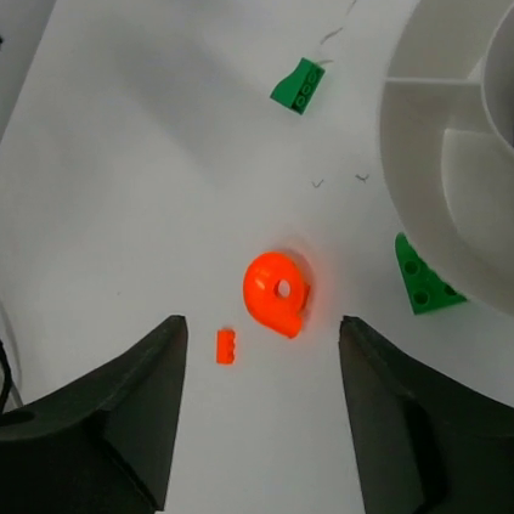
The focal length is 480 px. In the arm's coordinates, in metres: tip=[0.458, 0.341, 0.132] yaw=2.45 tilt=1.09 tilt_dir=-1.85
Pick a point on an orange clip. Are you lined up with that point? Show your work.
Orange clip: at (275, 306)
Going straight down, the gripper lands at: (422, 314)
Offset right in the image ≈ -0.092 m
Offset up in the image ≈ 0.004 m
Image right, in the arm's axes = (cos(yaw), sin(yaw)) = (cos(2.45), sin(2.45)) = (-0.770, 0.638)
Image up, in the arm's axes = (-sin(yaw), cos(yaw)) = (-0.638, -0.770)
Move = offset right × image right + offset up × image up = -0.092 × (-0.770, 0.638) + 0.004 × (-0.638, -0.770) = (0.068, -0.062) m
Goal = tip + move = (0.458, 0.341) + (0.068, -0.062) = (0.526, 0.279) m
Length of the move = √(0.068² + (-0.062)²) = 0.092 m
Lined up (within 0.02 m)? 0.092 ≥ 0.02, so no
